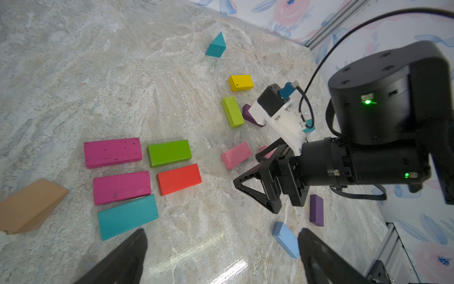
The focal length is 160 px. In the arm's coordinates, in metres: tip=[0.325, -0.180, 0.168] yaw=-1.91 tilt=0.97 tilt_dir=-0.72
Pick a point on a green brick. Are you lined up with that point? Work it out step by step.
Green brick: at (166, 153)
Where the gripper would land if lowered vertically: (169, 225)
Offset right in the picture ≈ -0.020 m
Offset up in the picture ≈ 0.090 m
Picture right, in the arm's axes = (cos(yaw), sin(yaw)) = (cos(-1.91), sin(-1.91)) = (-0.333, -0.943)
Picture up, in the arm's axes = (-sin(yaw), cos(yaw)) = (0.943, -0.333)
Move = offset right · picture right + offset up · picture up = -0.020 · (-0.333, -0.943) + 0.090 · (0.943, -0.333) = (0.092, -0.011) m
Target = tip + move = (0.325, -0.180) + (0.092, -0.011) = (0.417, -0.191) m
Length of the move = √(0.092² + (-0.011)²) = 0.093 m
Lined up (within 0.02 m)? 0.093 ≥ 0.02, so no
